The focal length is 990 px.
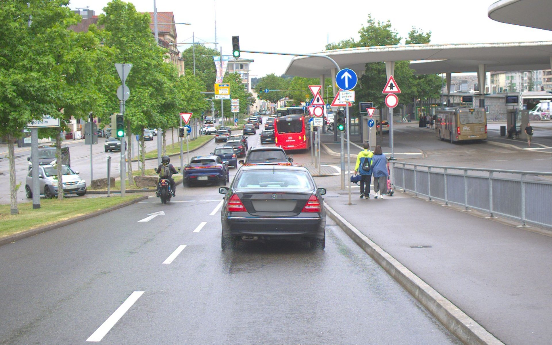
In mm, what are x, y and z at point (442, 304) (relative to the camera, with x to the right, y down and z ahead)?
(1604, 1274, 9366)

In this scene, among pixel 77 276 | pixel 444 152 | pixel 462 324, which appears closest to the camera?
pixel 462 324

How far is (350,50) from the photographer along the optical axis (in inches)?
3127

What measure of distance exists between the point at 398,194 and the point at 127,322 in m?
22.7

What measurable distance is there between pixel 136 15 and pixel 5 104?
66.2 feet

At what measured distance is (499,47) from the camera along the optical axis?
72384 mm

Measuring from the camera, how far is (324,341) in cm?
837

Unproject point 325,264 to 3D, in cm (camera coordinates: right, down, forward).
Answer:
(74, 138, 1424)

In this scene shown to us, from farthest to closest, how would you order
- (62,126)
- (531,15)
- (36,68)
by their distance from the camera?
(531,15) > (62,126) > (36,68)

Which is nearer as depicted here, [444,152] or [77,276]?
[77,276]

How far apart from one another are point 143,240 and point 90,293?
724 centimetres

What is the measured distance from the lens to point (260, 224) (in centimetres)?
1484

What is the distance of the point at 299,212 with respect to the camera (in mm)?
14657

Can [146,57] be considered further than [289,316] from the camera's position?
Yes

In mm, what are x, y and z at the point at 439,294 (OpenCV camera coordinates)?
(1679, 1272, 10021)

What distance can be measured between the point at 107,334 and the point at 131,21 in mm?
35943

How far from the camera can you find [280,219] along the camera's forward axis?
1483 cm

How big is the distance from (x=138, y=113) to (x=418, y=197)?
678 inches

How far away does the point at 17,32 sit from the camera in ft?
82.0

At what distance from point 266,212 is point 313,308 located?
4.95 meters

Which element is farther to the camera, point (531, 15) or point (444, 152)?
point (444, 152)

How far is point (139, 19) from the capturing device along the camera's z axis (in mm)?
43738

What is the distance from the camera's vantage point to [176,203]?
32171mm
